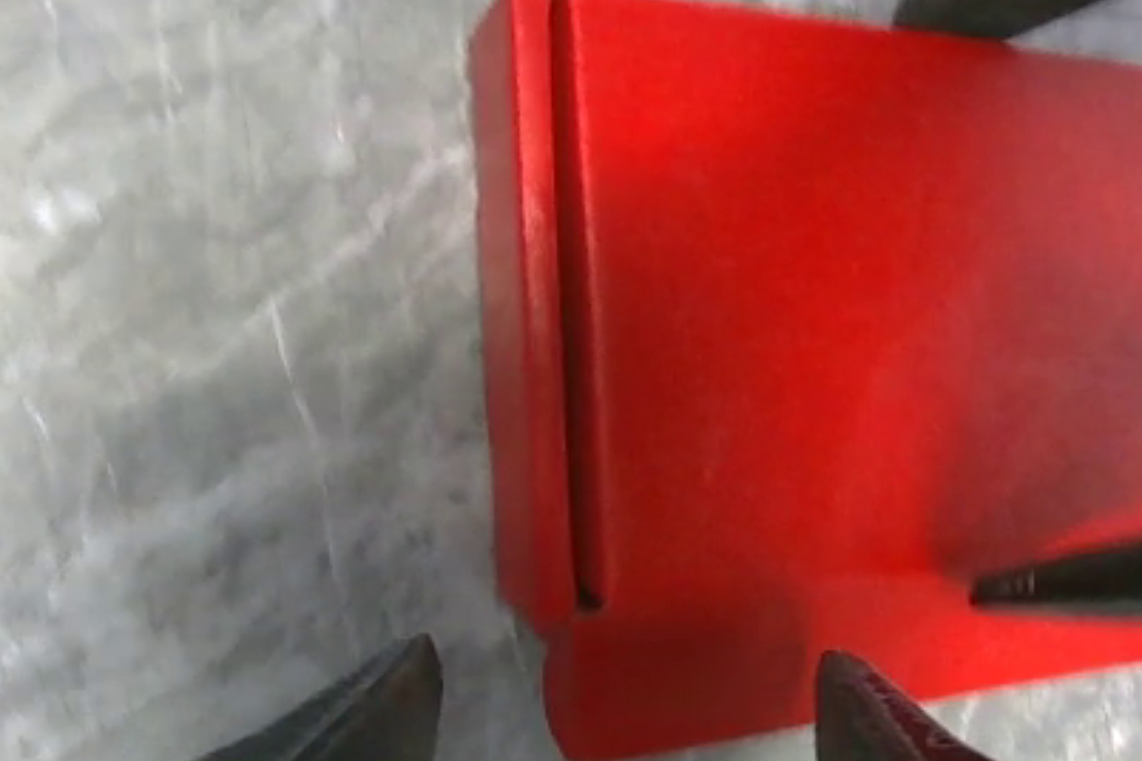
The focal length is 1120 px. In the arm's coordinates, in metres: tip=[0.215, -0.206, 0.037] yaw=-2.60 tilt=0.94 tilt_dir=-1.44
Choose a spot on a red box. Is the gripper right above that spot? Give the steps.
Red box: at (850, 302)
Going straight down, the gripper lands at: (622, 670)
Error right in the picture ≈ 0.033 m
Error up in the picture ≈ 0.051 m
Picture right, in the arm's axes = (cos(yaw), sin(yaw)) = (cos(-2.60), sin(-2.60)) = (-0.857, -0.516)
Picture up, in the arm's axes = (-sin(yaw), cos(yaw)) = (0.516, -0.857)
Move = error right × picture right + error up × picture up = 0.033 × (-0.857, -0.516) + 0.051 × (0.516, -0.857) = (-0.002, -0.061) m
New position = tip + move = (0.215, -0.206) + (-0.002, -0.061) = (0.213, -0.267) m
Length of the move = √((-0.002)² + (-0.061)²) = 0.061 m
Lined up (within 0.02 m)? 0.061 ≥ 0.02, so no
